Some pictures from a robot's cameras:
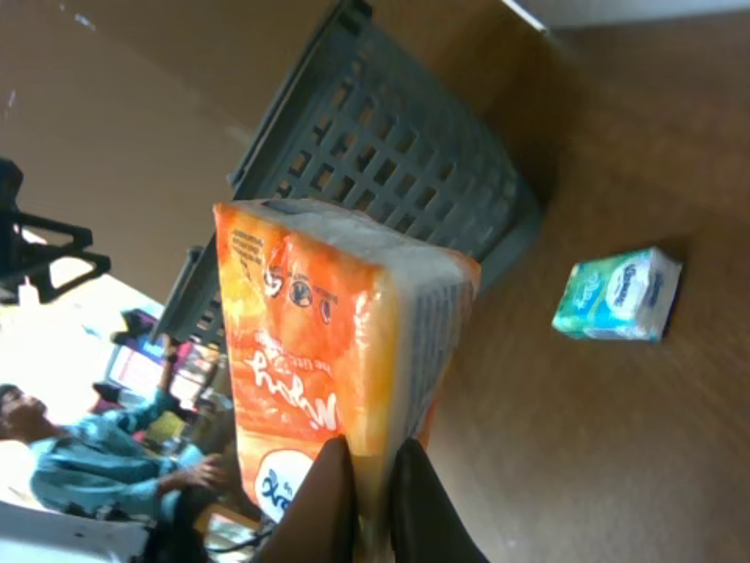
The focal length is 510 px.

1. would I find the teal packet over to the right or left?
right
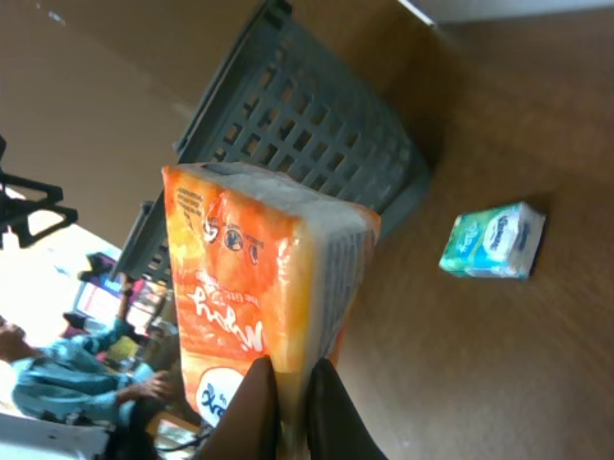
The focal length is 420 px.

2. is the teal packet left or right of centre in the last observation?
right
